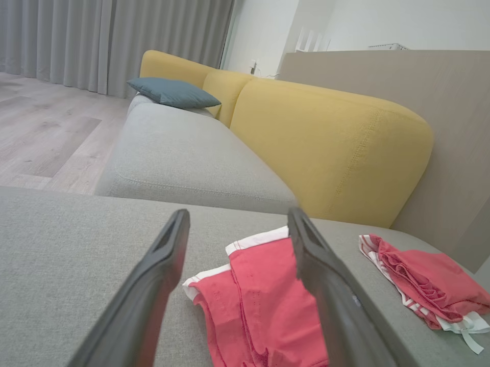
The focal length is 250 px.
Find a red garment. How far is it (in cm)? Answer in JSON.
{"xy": [426, 274], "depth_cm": 37.2}
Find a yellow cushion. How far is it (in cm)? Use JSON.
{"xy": [342, 141], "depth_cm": 69.9}
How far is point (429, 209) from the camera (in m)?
0.746
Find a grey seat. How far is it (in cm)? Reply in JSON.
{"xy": [26, 254], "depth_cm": 25.8}
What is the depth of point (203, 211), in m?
0.459
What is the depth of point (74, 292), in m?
0.233
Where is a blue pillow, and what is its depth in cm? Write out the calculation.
Pixel: (174, 93)
Opposite edges: (127, 82), (220, 103)
Size in pixels = √((220 − 127)² + (103 − 82)²) = 95 px
Physical size ≈ 65.6 cm
Depth = focal length × physical size / size in pixels = 250 × 65.6 / 95 = 172.6 cm
